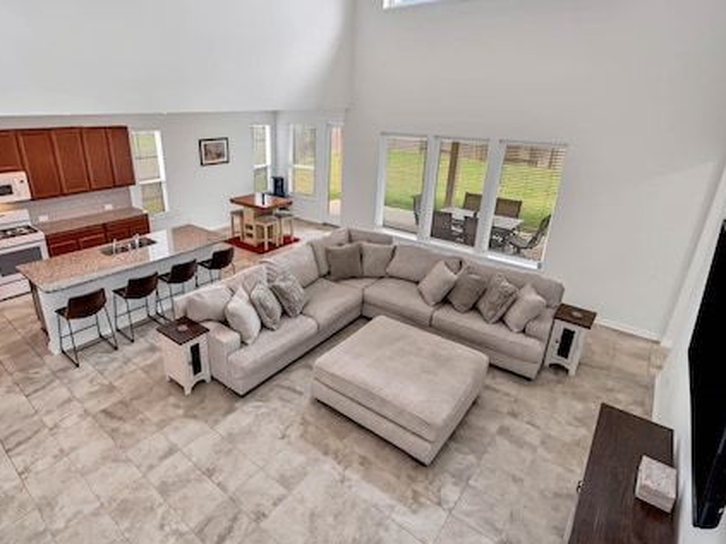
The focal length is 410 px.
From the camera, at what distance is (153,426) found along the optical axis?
3.42 meters

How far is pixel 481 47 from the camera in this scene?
5.65 m

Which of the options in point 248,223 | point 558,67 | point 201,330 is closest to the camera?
point 201,330

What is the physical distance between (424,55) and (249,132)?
4.26 metres

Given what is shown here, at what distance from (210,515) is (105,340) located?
291cm

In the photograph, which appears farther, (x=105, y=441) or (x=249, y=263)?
(x=249, y=263)

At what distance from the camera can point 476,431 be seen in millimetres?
3838

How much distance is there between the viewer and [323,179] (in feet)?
29.4

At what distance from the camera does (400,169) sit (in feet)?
22.8

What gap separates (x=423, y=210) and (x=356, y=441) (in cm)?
428

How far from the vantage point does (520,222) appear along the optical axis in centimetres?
621

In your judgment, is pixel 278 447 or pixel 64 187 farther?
pixel 64 187

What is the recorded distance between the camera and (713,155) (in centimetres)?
487

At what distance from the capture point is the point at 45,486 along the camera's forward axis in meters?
2.78

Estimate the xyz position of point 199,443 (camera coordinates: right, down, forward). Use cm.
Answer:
(-139, 144, 331)

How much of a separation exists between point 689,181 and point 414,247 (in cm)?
300

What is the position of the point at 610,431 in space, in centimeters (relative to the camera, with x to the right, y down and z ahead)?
(153, 101, 291)

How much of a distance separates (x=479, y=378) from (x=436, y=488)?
1036mm

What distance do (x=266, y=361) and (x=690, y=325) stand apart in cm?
368

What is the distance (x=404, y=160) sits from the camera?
689cm

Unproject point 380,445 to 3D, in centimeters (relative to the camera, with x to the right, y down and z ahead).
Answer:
(10, 144, 353)

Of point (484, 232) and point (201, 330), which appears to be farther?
point (484, 232)

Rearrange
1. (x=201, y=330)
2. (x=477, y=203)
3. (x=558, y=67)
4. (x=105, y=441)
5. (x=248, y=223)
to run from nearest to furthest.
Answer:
(x=105, y=441), (x=201, y=330), (x=558, y=67), (x=477, y=203), (x=248, y=223)
